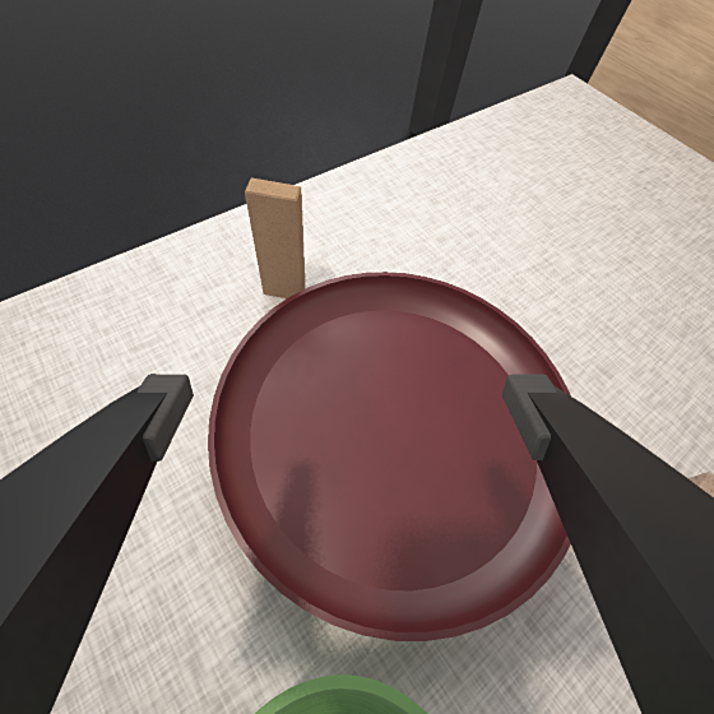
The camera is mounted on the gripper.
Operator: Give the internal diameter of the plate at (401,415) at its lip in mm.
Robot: 197mm
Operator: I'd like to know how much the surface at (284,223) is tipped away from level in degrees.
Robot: 90°
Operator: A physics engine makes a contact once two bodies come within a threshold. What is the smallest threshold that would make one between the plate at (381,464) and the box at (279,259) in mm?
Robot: 7mm
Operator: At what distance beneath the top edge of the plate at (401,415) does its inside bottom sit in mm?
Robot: 18mm
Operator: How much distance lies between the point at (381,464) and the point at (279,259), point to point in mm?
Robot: 135mm
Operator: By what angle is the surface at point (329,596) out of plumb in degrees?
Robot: 51°
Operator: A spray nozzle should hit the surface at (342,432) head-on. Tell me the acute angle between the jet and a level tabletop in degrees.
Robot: 90°
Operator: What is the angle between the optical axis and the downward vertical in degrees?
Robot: 30°
